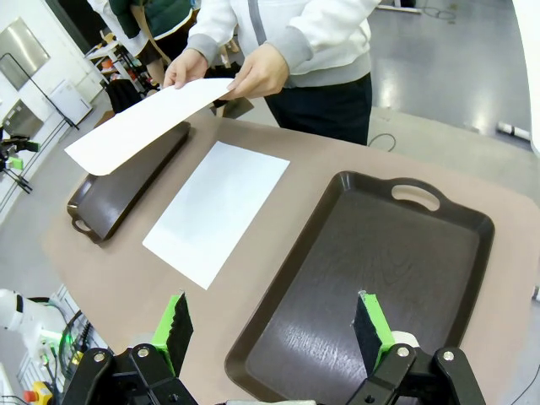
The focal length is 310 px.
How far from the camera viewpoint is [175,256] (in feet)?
1.886

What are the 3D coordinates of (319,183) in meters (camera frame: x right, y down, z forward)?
(0.087, -0.052, 0.555)

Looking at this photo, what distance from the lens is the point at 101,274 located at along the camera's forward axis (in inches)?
24.38

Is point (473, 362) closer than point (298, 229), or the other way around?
point (473, 362)

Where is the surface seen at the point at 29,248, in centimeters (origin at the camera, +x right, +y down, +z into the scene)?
(-236.0, 35.7, 226.2)

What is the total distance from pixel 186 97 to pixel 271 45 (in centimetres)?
18.4

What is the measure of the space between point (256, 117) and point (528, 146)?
1843 millimetres

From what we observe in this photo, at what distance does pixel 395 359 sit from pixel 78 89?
179.45 inches

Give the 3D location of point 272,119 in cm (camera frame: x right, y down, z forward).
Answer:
(0.6, -63.8, 204.0)

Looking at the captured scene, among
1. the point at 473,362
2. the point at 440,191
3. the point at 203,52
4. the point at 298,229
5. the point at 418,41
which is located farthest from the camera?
the point at 418,41

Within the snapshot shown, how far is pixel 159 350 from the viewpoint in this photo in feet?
0.316

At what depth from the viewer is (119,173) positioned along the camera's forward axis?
0.791 m

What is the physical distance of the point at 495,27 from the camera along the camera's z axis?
1947 millimetres

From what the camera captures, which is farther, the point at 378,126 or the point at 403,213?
the point at 378,126

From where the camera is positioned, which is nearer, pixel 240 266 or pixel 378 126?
pixel 240 266

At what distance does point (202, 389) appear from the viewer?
0.420 metres

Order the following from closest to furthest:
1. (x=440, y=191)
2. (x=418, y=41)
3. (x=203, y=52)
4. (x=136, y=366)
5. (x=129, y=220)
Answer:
(x=136, y=366), (x=440, y=191), (x=203, y=52), (x=129, y=220), (x=418, y=41)

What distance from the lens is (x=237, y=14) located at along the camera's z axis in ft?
2.015

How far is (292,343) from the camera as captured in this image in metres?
0.416

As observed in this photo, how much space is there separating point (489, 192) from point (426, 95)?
1659 millimetres

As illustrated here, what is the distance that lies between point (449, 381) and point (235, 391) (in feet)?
1.366

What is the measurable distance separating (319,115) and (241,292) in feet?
1.686

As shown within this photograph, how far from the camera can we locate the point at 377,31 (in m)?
2.301
